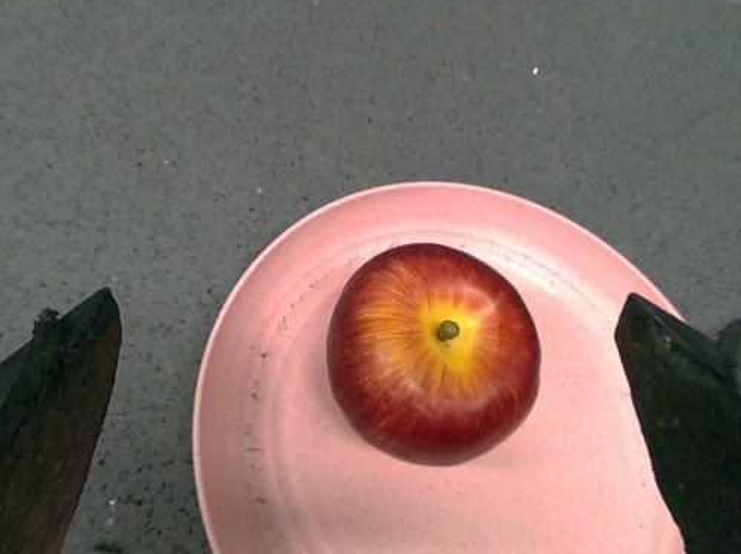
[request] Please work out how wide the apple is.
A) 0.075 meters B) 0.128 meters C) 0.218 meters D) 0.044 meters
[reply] A) 0.075 meters
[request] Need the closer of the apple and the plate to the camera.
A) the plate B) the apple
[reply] B) the apple
